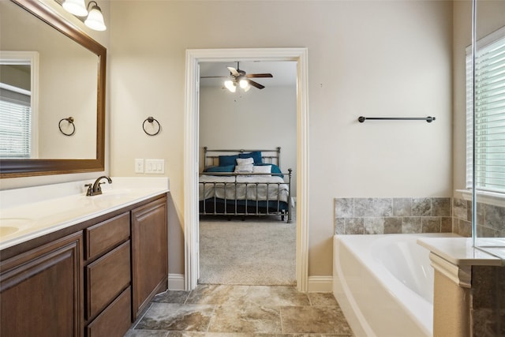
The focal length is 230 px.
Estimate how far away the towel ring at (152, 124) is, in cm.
198.5
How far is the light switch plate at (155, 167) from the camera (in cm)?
198.4
